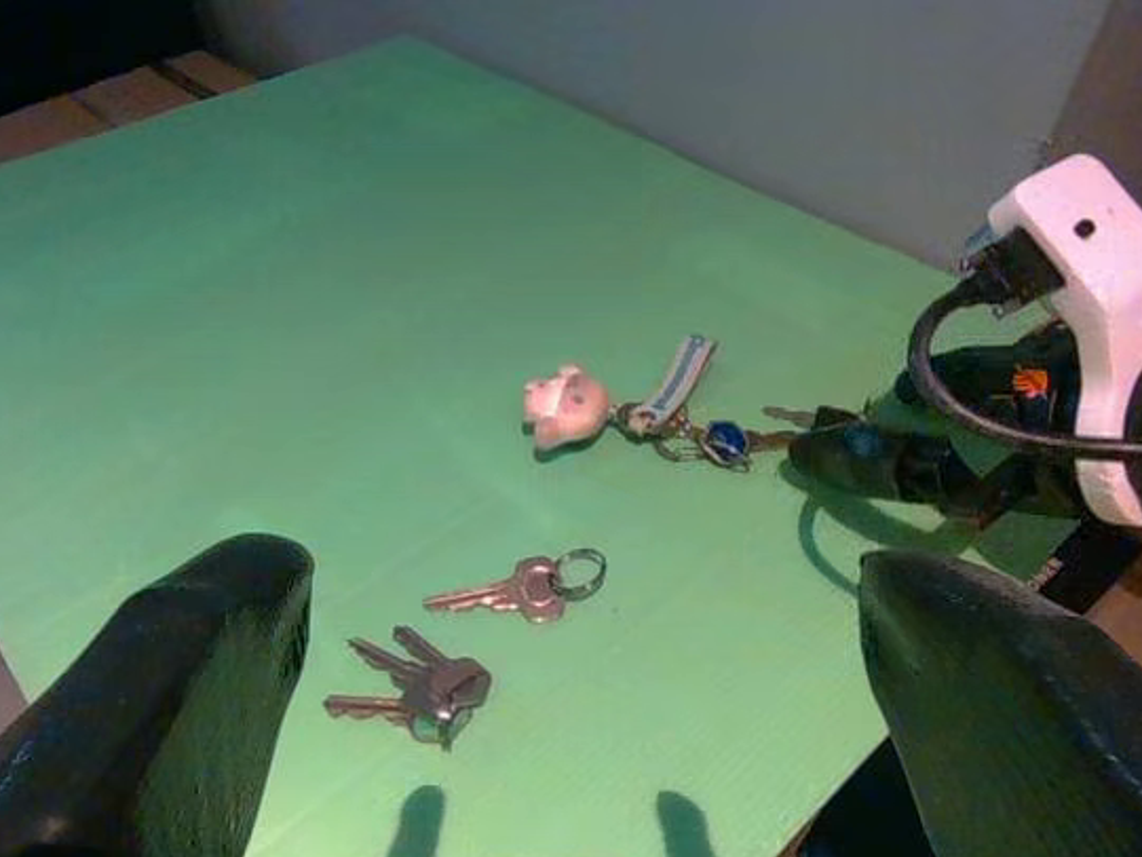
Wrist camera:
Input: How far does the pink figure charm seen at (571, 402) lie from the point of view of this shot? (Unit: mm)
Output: 360 millimetres.
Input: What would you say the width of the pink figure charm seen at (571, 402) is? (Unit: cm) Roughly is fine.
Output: 4 centimetres.
